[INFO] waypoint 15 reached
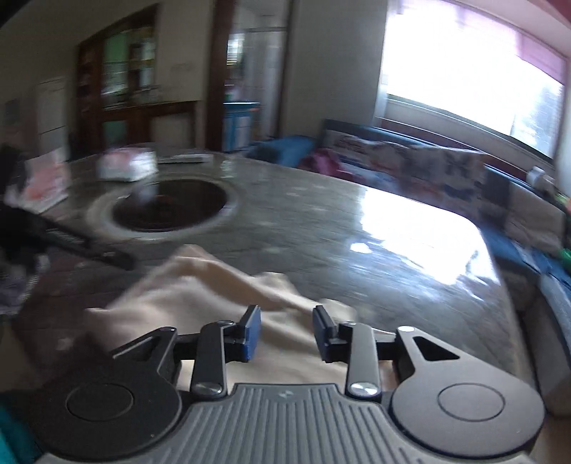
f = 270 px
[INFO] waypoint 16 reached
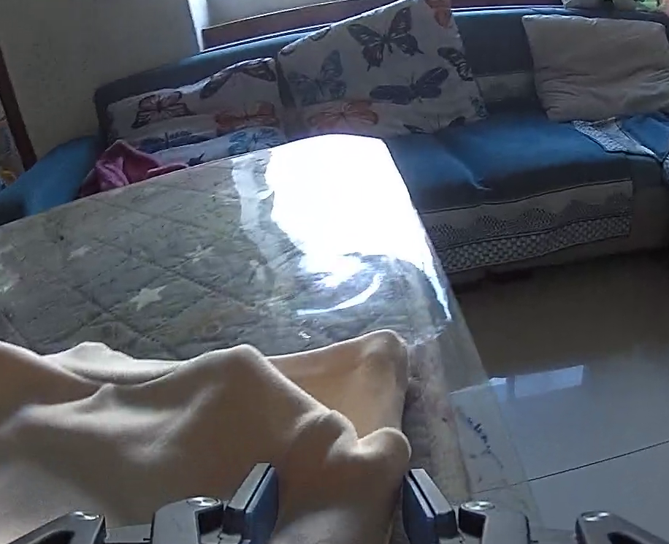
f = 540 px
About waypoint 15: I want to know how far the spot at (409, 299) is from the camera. About 0.284 m
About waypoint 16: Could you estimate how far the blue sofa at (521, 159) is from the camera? About 1.317 m
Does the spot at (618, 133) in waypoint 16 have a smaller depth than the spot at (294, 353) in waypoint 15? No
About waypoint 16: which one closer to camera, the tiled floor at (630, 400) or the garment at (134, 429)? The garment
